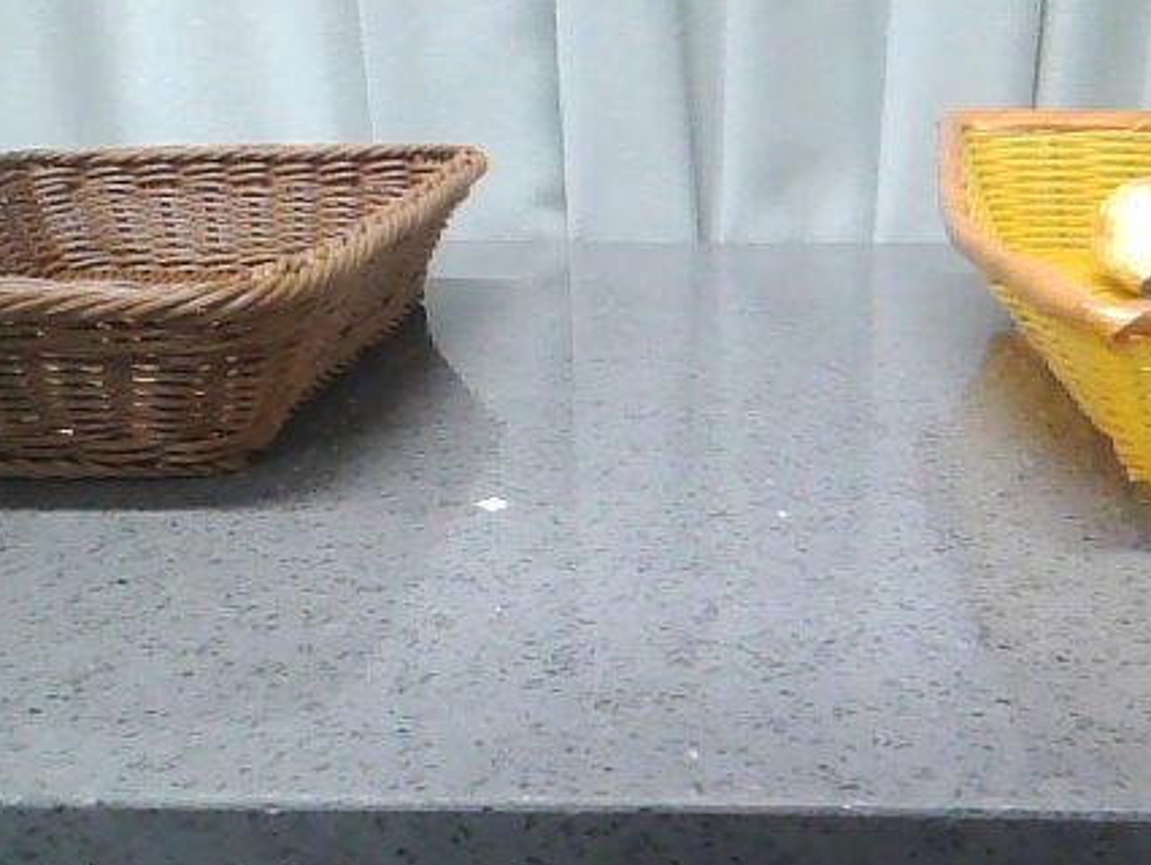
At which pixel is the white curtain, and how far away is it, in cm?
(598, 106), 79.8 cm
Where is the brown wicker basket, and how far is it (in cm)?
(333, 244), 66.9 cm
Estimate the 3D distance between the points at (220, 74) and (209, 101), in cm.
1.8
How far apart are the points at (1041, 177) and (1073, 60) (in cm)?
16.9
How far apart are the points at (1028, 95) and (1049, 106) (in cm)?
1.6
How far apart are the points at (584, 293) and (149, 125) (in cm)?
28.9
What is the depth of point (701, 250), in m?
0.846
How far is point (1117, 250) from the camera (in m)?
0.588
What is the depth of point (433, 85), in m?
0.799
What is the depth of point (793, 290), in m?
0.852
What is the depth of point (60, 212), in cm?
65.7
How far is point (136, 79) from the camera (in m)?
0.825
